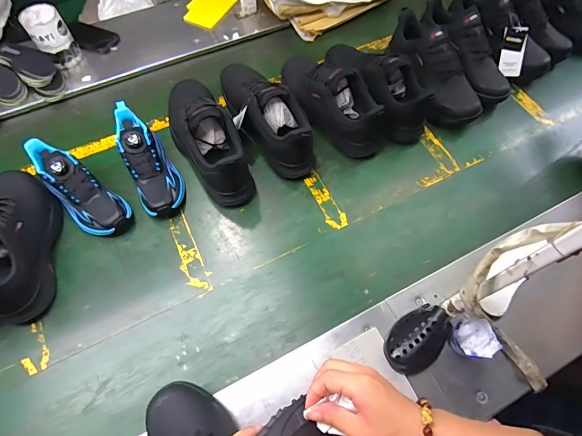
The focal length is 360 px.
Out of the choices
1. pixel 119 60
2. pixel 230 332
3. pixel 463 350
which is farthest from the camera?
pixel 119 60

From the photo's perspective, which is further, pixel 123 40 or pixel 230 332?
pixel 123 40

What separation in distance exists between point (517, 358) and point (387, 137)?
0.507m

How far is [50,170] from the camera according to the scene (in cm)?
68.9

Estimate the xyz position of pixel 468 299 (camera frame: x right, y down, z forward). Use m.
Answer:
(0.255, 0.118, 0.506)

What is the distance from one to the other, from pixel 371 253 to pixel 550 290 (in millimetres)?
473

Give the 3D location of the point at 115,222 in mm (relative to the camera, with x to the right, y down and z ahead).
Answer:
(-346, 8, 711)

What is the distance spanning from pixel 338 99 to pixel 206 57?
0.416 meters

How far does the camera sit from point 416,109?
0.779 meters

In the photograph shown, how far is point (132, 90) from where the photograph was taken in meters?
0.923

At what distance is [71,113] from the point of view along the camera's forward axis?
916mm

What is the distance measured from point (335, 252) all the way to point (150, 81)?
0.658 m

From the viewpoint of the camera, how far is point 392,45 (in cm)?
92.3

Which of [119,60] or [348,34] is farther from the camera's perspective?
[348,34]

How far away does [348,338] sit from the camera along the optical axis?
0.622 metres

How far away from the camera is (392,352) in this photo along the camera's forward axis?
1.905ft

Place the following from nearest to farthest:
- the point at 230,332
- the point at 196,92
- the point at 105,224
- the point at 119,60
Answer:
1. the point at 230,332
2. the point at 105,224
3. the point at 196,92
4. the point at 119,60

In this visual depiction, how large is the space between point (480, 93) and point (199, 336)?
0.825 m

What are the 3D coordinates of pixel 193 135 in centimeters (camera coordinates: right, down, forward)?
(-18.9, -16.0, 69.9)

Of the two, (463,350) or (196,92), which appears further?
(196,92)

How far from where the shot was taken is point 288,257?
2.362 ft

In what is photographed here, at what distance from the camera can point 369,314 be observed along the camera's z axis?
636 millimetres

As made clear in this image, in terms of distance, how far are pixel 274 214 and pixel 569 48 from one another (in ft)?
3.098
